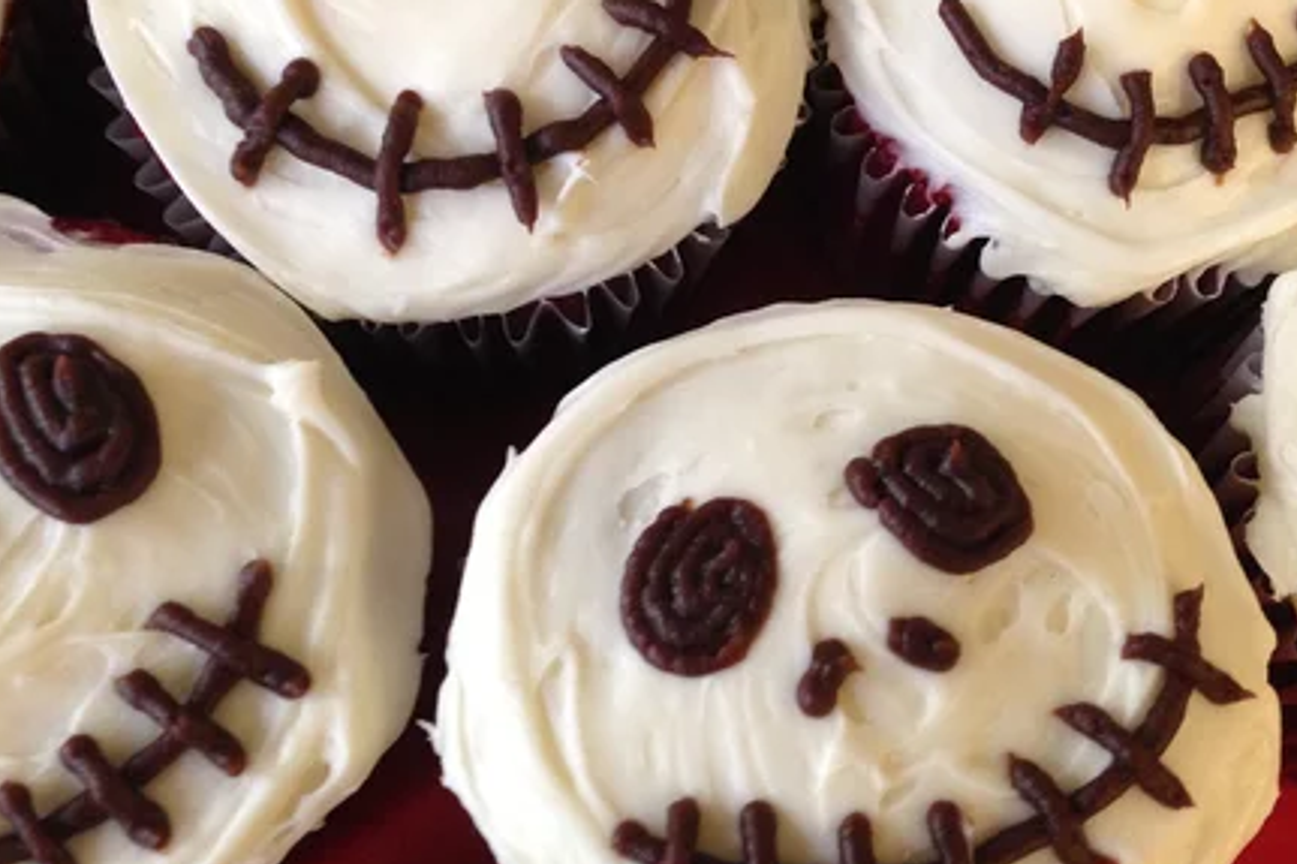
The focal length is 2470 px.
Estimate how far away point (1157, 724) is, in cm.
21.4
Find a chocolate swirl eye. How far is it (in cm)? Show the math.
Position in the image: (67, 425)
Opposite edges: (4, 347), (130, 501)
Span in pixels = sqrt((130 - 4)^2 + (501 - 347)^2) = 199 px
True span: about 1.7 cm
Distance = focal length * true span / span in pixels = 2470 * 1.7 / 199 = 21.1 cm
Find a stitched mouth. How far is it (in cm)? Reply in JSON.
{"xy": [949, 817], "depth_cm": 20.9}
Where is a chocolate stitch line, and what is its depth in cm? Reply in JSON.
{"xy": [988, 853], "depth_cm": 20.9}
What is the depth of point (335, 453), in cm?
22.2
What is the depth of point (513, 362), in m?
0.257
